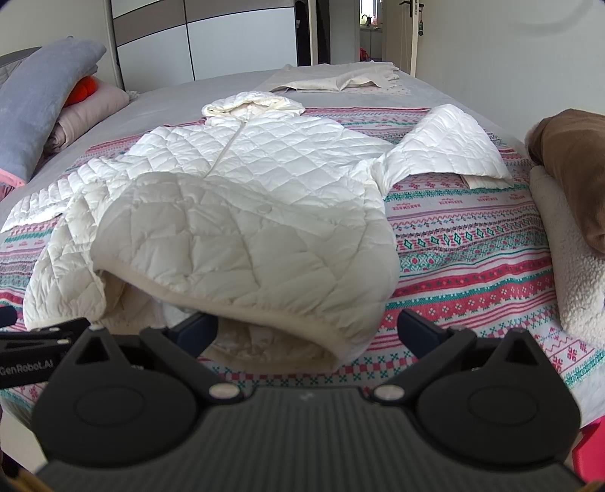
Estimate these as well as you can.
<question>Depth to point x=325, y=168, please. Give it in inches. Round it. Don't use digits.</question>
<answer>fifteen inches</answer>
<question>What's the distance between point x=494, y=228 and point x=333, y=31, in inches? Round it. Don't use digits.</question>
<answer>one hundred fifty-five inches</answer>
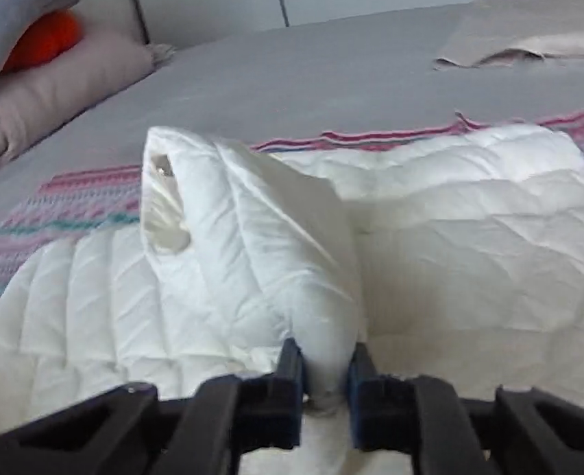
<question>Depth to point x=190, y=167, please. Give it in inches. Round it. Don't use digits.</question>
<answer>seven inches</answer>
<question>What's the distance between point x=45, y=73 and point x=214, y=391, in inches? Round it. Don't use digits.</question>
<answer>forty-four inches</answer>
